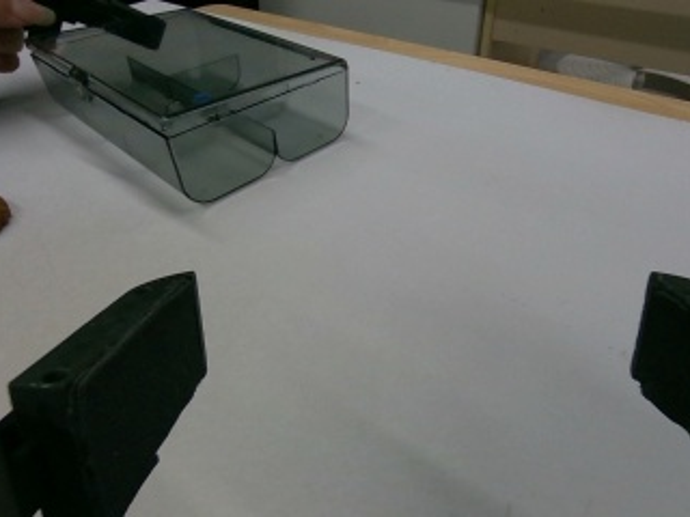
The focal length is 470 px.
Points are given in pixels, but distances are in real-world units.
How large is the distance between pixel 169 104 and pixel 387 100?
170mm

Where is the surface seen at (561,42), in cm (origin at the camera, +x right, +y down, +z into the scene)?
(59.7, -59.7, 124.8)

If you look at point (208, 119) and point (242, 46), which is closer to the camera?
point (208, 119)

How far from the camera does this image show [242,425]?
0.524 feet

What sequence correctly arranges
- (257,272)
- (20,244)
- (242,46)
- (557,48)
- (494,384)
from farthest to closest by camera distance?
(557,48) > (242,46) > (20,244) > (257,272) > (494,384)

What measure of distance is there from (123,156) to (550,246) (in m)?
0.259

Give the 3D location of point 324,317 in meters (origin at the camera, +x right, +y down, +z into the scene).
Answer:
(-0.008, 0.024, 0.194)

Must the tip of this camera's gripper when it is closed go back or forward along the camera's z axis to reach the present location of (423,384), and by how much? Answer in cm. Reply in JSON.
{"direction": "forward", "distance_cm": 5.6}

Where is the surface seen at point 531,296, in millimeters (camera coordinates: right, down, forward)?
(81, 16, 197)

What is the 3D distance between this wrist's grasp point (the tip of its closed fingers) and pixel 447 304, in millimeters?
90

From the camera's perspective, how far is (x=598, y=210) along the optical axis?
9.52 inches

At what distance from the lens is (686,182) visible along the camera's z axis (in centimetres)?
25.8

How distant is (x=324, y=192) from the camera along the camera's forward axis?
26.3cm

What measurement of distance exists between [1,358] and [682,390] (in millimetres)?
220

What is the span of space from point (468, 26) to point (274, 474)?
1448 mm

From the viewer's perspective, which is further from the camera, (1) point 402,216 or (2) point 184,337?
(1) point 402,216

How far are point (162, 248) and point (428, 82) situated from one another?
0.254 meters

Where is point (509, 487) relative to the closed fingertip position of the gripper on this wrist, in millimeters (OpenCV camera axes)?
(34, 62, 27)

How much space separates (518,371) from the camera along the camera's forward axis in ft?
0.556

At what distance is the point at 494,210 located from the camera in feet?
0.805

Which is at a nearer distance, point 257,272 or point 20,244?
point 257,272

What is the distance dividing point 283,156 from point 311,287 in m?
0.110

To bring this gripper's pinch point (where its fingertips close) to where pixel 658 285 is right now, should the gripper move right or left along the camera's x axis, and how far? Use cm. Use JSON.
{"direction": "right", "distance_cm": 4.2}

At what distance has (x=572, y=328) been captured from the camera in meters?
0.183

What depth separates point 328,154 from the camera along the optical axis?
296 millimetres

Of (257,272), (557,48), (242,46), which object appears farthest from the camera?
(557,48)

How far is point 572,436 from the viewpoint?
0.149 meters
